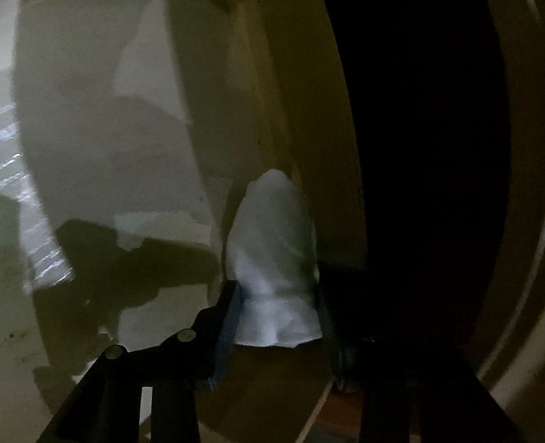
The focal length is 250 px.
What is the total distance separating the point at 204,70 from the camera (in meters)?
0.126

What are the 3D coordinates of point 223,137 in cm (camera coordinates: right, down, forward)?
(-2.9, -5.1, 14.4)

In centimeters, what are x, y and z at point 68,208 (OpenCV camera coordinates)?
(-7.9, -0.5, 7.3)

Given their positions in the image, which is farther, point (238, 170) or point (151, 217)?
point (238, 170)

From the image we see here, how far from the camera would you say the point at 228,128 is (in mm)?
147

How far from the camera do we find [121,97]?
88mm

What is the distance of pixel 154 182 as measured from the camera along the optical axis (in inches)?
4.23

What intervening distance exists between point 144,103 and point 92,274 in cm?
8.0

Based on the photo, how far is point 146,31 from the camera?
90 mm

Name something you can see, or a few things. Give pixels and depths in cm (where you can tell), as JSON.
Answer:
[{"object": "white underwear", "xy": [271, 249]}, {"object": "dim drawer", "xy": [127, 118], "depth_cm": 9.2}, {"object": "wooden side wall", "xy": [306, 110]}]

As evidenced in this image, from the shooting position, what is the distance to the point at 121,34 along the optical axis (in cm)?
7.9

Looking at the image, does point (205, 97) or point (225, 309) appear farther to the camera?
point (205, 97)

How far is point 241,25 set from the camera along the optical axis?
144mm

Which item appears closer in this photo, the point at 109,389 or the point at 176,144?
the point at 109,389

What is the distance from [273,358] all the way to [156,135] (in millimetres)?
161

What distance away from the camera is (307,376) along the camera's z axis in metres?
0.143

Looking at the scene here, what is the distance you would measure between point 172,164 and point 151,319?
7.6 centimetres

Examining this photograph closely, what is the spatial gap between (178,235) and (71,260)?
5.6 centimetres
